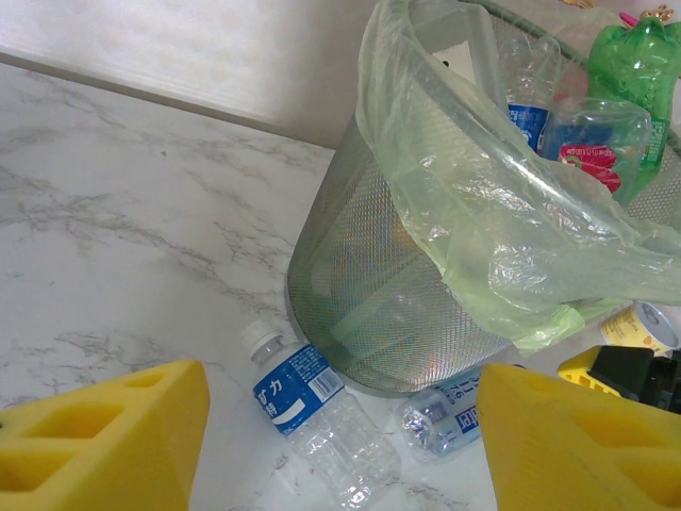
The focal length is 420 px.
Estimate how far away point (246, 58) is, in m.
0.523
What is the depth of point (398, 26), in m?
0.228
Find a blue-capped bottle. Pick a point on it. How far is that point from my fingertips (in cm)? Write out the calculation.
Where the fingertips would meet: pixel (343, 383), depth ≈ 9.5 cm
Blue-capped bottle: pixel (442, 421), depth ≈ 35.9 cm
Ahead = object depth - fingertip depth = 35.9 - 9.5 = 26.4 cm
Right of the fingertips ≈ 8.8 cm
Down from the fingertips ≈ 11.5 cm
Distance = sqrt(ahead^2 + right^2 + down^2) = sqrt(26.4^2 + 8.8^2 + 11.5^2) = 30.1 cm
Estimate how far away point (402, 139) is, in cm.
22.7
